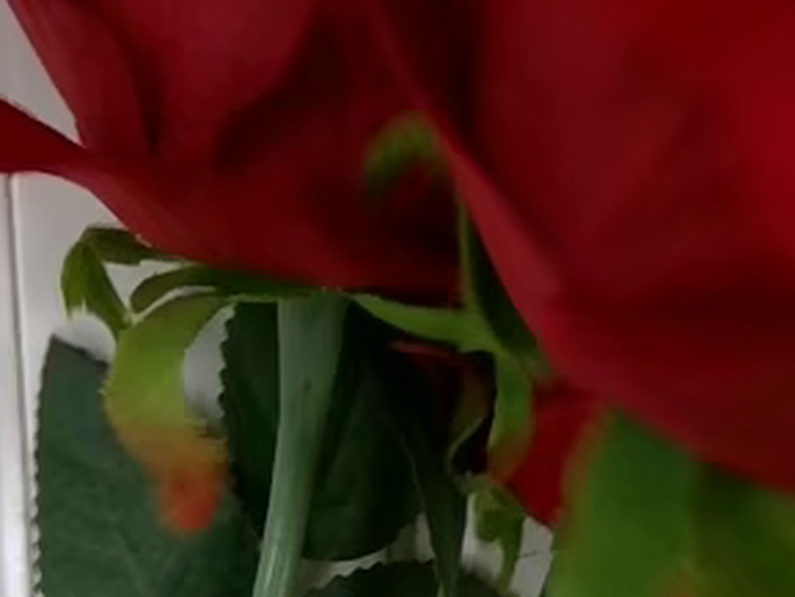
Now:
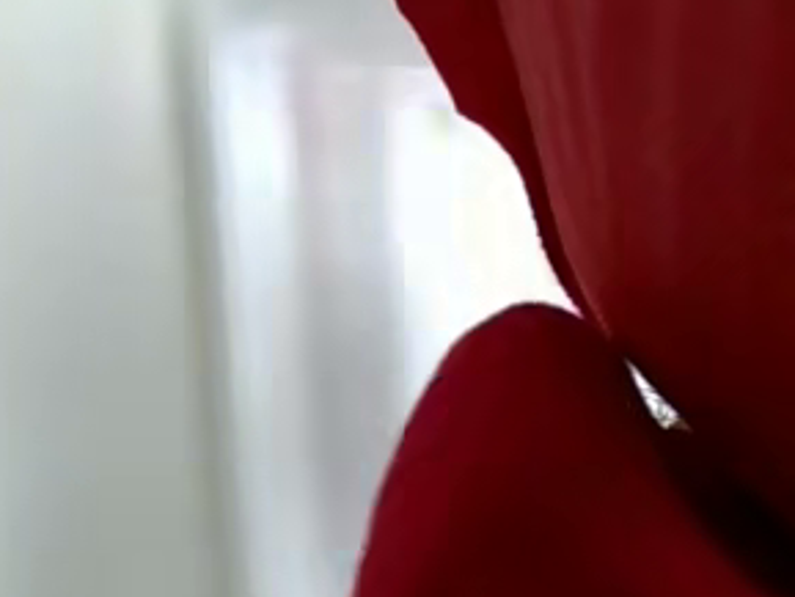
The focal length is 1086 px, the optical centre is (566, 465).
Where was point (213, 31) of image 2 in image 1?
out of view
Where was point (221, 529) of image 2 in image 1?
out of view
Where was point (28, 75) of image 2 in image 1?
out of view
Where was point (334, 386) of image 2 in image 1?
out of view
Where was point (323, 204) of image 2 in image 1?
out of view
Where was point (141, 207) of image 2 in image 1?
out of view
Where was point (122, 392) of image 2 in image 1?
out of view
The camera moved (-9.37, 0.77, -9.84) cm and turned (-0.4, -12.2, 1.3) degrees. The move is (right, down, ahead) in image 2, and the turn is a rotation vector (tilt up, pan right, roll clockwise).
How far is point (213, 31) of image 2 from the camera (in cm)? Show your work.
In image 1: out of view, so can't triangulate
Depth by eye ≈ 23.8 cm
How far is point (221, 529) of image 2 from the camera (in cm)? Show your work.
In image 1: out of view, so can't triangulate
Depth by eye ≈ 25.3 cm
